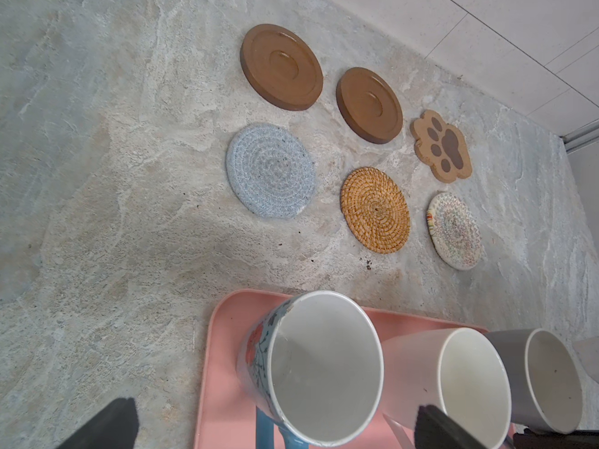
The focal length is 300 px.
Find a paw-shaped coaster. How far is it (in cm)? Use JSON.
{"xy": [440, 144], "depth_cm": 48.1}
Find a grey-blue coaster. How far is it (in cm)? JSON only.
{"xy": [269, 163], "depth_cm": 33.2}
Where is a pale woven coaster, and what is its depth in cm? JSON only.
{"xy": [371, 197], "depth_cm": 38.7}
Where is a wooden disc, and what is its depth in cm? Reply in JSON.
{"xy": [280, 67], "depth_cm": 38.0}
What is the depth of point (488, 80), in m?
0.615
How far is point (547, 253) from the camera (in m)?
0.540
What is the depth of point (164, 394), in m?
0.237
